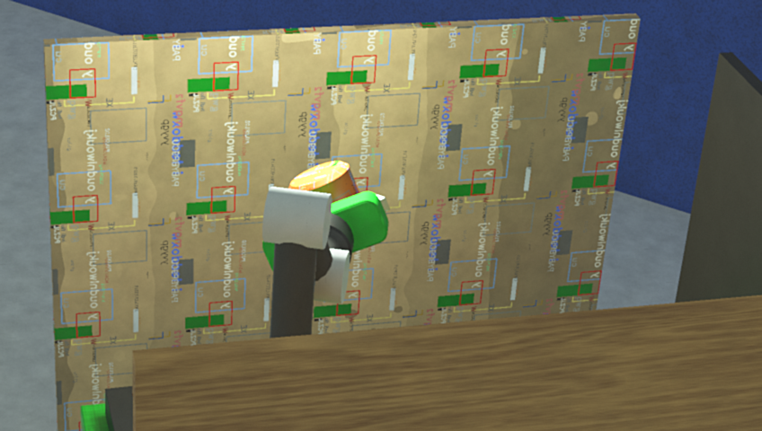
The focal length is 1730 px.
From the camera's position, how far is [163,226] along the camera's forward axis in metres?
2.730

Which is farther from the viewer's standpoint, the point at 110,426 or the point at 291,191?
the point at 110,426

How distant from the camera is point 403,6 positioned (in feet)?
15.856

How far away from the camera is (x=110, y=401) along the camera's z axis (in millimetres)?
2394

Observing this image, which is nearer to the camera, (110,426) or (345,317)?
(110,426)

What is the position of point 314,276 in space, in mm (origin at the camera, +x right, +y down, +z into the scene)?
(-74, 68, 1949)

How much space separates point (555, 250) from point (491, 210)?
15.4cm

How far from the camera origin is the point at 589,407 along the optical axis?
1.749 metres

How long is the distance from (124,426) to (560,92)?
915mm

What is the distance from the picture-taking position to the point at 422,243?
286.9 centimetres

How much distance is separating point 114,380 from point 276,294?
98.1 centimetres

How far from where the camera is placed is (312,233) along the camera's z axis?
6.196ft

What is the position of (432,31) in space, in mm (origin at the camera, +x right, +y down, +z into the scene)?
(80, -284, 2674)

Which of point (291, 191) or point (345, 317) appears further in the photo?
point (345, 317)

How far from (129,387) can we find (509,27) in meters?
0.818

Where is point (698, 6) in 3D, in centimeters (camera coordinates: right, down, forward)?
(80.6, -53.0, 438.6)

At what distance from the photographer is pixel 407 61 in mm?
2689

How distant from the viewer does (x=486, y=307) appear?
2.969m

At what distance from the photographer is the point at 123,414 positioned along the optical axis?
237.1cm

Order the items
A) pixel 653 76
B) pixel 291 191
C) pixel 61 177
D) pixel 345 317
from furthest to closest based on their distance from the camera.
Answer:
pixel 653 76 > pixel 345 317 > pixel 61 177 > pixel 291 191

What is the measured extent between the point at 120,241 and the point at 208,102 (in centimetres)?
27.1

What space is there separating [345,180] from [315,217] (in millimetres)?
318

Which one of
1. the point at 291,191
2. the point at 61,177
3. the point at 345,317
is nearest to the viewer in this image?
the point at 291,191
